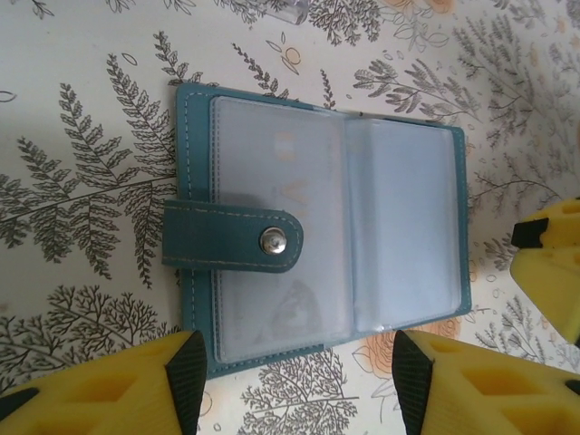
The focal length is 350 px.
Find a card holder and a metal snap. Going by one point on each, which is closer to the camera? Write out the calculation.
Card holder: at (363, 195), depth: about 15.7 cm
Metal snap: at (273, 239), depth: about 12.1 cm
Compare the depths: 12.1 < 15.7
Answer: metal snap
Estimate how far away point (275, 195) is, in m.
0.136
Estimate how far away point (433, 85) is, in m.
0.205
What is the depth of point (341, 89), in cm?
16.8
